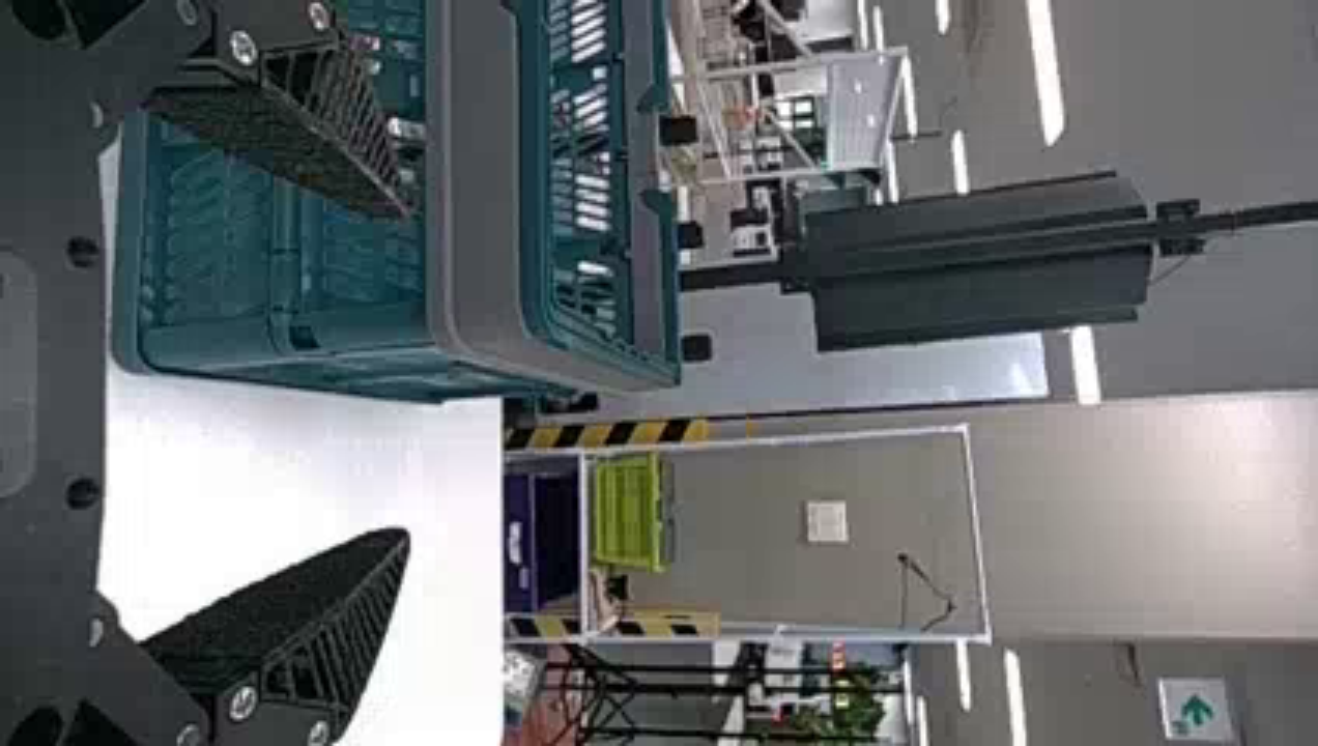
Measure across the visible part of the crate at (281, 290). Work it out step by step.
Physical span ≈ 39.4 cm
Edges: (122, 200), (666, 200)
Span in pixels = 666 − 122 = 544 px
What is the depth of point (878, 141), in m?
2.21
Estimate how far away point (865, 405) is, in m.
2.26
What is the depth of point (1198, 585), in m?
1.92
